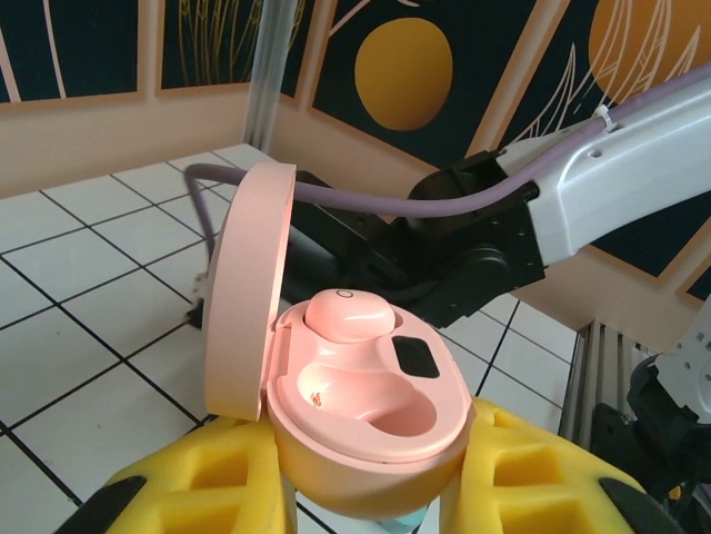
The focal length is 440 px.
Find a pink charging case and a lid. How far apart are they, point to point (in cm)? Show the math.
Pink charging case: at (357, 381), depth ≈ 8.5 cm
Lid: at (250, 250), depth ≈ 7.2 cm
Gap in the image plane ≈ 3.0 cm
Depth gap = 8.5 - 7.2 = 1.3 cm
Total distance = sqrt(gap in the image plane^2 + depth gap^2) = sqrt(3.0^2 + 1.3^2) = 3.3 cm
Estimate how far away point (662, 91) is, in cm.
23.1
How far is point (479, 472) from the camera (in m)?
0.064
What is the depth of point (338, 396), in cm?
8.4
